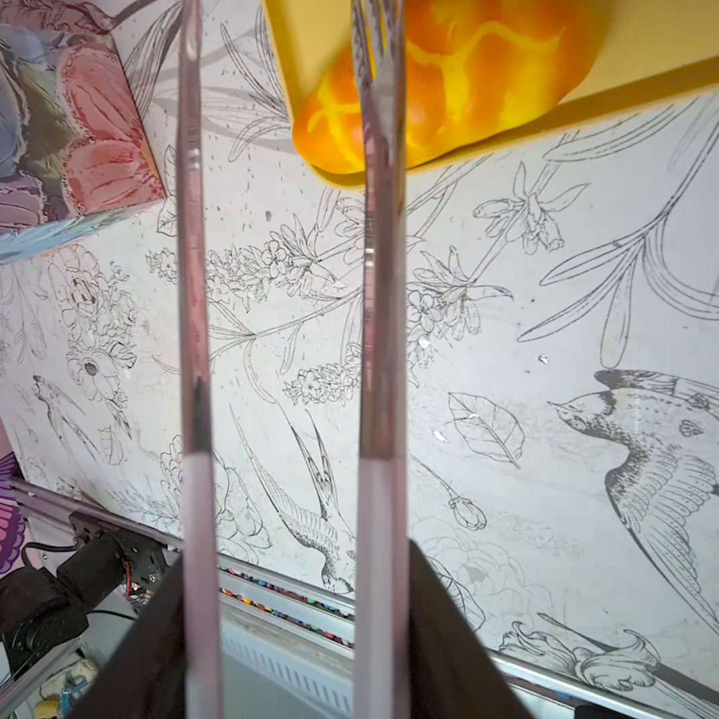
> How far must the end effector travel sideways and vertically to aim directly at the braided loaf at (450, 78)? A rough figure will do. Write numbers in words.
six centimetres right and eight centimetres up
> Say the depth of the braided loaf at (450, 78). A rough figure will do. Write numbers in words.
seventeen centimetres
